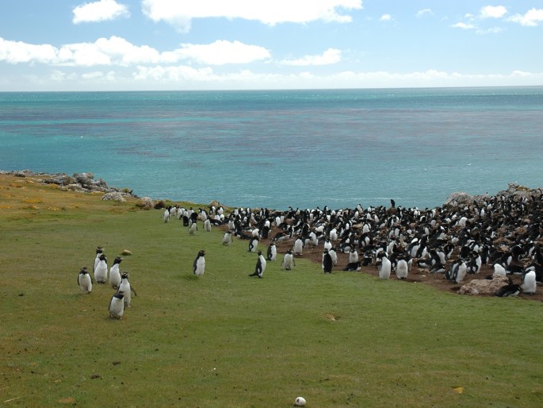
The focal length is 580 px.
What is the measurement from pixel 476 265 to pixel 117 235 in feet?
68.7

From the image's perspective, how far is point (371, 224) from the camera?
141 feet

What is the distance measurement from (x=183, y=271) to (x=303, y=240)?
11.5 m

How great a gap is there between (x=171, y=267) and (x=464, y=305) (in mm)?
12677

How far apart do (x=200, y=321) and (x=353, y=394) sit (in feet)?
22.0

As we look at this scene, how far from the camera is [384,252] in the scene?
29.6 meters

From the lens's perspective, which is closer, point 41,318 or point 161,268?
point 41,318

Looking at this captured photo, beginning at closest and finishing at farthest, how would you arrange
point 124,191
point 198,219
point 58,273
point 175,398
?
point 175,398, point 58,273, point 198,219, point 124,191

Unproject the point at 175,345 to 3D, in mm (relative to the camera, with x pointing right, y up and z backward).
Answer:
(-2637, -3890, -15836)

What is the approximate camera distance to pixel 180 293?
21672 mm

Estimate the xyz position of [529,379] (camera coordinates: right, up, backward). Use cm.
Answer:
(610, -414, -1359)

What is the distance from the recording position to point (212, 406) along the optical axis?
12086 mm

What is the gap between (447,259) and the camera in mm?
31109

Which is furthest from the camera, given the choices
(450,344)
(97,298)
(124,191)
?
(124,191)

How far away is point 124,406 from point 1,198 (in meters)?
39.4

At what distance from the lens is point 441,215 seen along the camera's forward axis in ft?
149

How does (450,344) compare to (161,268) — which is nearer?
(450,344)

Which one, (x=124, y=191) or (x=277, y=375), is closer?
(x=277, y=375)

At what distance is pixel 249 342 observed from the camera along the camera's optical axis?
16.4 metres

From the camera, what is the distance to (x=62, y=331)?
16.3 metres

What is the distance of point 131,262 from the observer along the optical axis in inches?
1041

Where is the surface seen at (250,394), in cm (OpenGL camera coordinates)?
(-46, -420, -1275)

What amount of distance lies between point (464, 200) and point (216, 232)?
27899 millimetres
